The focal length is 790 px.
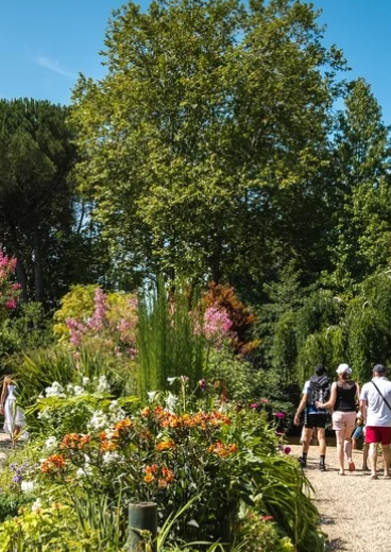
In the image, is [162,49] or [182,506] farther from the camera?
[162,49]

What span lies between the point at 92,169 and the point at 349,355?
40.4 feet

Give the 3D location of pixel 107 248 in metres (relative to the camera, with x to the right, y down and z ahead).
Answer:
(-3.10, -0.94, 28.20)

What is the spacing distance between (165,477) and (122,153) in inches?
838

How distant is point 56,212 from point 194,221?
8.31 meters

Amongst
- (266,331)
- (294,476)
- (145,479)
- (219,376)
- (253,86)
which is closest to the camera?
(145,479)

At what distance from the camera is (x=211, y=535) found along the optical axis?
5288 mm

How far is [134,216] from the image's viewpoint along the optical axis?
84.2 feet

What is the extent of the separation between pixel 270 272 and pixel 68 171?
28.5 feet

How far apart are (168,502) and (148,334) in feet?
8.32

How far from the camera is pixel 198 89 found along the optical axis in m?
24.5

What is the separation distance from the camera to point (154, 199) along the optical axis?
947 inches

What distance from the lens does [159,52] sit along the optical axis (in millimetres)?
25589

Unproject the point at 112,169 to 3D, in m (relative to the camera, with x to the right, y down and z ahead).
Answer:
(-2.66, -3.38, 25.64)

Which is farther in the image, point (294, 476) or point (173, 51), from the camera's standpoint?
point (173, 51)

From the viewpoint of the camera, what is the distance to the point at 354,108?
91.4ft

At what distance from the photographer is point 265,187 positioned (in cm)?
2532

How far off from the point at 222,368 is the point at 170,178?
49.0ft

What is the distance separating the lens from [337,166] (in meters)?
27.4

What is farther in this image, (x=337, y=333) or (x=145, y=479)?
(x=337, y=333)

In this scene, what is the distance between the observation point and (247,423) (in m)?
7.37

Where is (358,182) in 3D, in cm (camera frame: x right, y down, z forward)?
(543, -311, 2694)

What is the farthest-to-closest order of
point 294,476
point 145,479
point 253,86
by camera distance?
point 253,86 → point 294,476 → point 145,479
